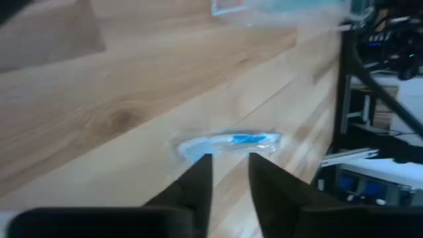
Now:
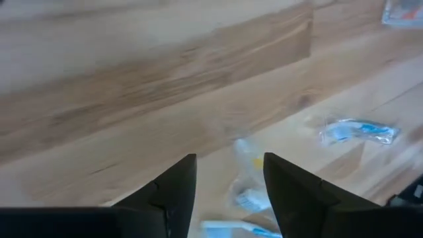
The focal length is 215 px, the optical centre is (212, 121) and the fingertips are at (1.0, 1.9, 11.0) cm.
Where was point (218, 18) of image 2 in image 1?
out of view
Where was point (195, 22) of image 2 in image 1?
out of view
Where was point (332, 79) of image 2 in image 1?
[166, 84]
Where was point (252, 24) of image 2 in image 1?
out of view
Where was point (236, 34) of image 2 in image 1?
out of view
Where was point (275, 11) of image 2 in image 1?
out of view
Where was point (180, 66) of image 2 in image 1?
out of view
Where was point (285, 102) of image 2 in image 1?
[82, 123]
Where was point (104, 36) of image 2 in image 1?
out of view
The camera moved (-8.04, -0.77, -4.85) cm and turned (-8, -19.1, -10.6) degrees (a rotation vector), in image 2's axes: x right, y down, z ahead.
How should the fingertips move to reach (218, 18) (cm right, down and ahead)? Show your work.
In image 1: out of view, so can't triangulate
Depth by eye ≈ 11.2 cm
Right of the camera = (x − centre x) × depth ÷ focal length = (218 − 212) × 11.2 ÷ 215 = 0.3 cm
Down from the camera = (y − centre y) × depth ÷ focal length = (18 − 121) × 11.2 ÷ 215 = -5.4 cm
Offset = (right, down, depth) − fingertips = (0.3, -5.4, 11.2) − (1.0, 1.9, 11.0) = (-0.7, -7.3, 0.2) cm
Would closing now pinch that exact spot? no
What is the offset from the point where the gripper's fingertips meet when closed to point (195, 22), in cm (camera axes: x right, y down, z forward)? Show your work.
In image 1: out of view, so can't triangulate
Depth by eye ≈ 10.7 cm
Right of the camera = (x − centre x) × depth ÷ focal length = (195 − 212) × 10.7 ÷ 215 = -0.8 cm
Down from the camera = (y − centre y) × depth ÷ focal length = (22 − 121) × 10.7 ÷ 215 = -4.9 cm
Offset = (right, down, depth) − fingertips = (-0.8, -4.9, 10.7) − (1.0, 1.9, 11.0) = (-1.8, -6.8, -0.3) cm
Would closing now pinch that exact spot? no
